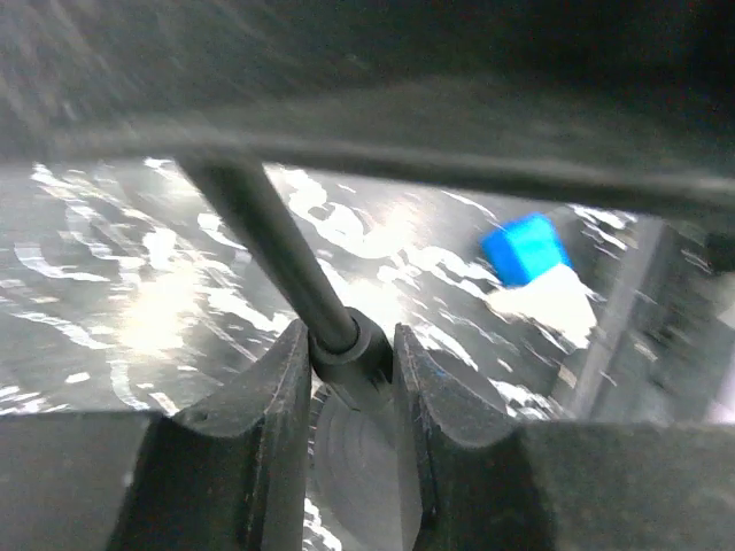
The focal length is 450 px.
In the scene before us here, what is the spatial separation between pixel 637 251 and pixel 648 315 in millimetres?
48

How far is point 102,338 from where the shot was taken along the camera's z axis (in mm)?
240

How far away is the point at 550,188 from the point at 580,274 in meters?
0.317

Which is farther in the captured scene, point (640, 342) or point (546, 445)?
point (640, 342)

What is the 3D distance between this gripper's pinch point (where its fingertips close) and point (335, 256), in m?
0.130

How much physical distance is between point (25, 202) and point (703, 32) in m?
0.283

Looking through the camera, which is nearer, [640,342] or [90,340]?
[90,340]

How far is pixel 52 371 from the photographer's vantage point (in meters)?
0.233

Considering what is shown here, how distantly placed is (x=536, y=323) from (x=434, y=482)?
0.272 m

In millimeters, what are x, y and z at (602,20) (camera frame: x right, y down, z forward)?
(18, -20, 34)

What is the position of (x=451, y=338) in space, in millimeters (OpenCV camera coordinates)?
(60, 38, 293)

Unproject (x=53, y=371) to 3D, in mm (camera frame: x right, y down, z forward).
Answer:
(-160, 48, 233)

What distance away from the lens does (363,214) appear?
0.281 metres

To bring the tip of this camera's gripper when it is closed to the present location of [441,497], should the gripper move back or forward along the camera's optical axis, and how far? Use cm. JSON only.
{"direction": "back", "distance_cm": 8.9}

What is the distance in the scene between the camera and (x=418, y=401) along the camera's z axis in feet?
0.278

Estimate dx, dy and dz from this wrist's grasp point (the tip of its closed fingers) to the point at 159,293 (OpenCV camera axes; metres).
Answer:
(-0.109, -0.010, 0.099)

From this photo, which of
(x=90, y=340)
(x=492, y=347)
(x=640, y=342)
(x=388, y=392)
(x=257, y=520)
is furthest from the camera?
(x=640, y=342)

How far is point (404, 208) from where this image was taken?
0.944 ft

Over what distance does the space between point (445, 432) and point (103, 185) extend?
24.5cm

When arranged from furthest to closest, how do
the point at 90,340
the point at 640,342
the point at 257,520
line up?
1. the point at 640,342
2. the point at 90,340
3. the point at 257,520

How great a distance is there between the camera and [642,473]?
3.1cm

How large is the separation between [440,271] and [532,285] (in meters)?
0.060

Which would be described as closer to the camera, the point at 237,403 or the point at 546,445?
the point at 546,445

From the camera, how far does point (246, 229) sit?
0.077 metres

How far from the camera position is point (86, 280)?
0.239 metres

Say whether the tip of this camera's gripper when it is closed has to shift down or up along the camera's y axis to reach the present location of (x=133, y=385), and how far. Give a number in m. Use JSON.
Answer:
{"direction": "down", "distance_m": 0.039}

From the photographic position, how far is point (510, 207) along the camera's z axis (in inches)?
12.14
